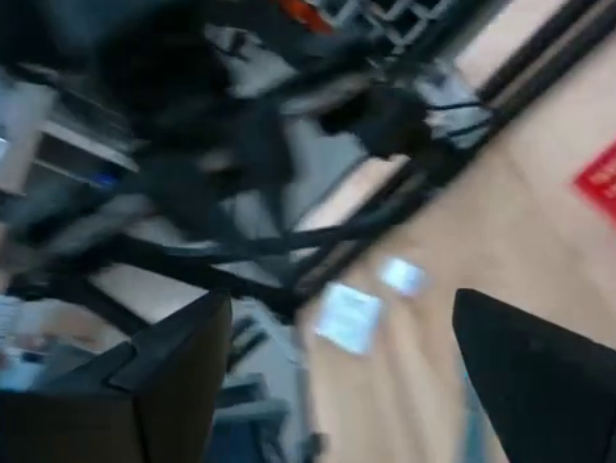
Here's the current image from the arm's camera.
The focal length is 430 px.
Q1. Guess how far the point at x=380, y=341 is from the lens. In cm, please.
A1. About 57.6 cm.

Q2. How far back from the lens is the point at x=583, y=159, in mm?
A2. Somewhere near 438 mm.

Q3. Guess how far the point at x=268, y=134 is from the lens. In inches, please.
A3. 7.6 in, roughly.

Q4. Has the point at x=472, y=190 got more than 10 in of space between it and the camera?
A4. Yes

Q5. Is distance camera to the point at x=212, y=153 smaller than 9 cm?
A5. No

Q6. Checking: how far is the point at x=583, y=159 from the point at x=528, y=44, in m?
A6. That's roughly 0.178 m.

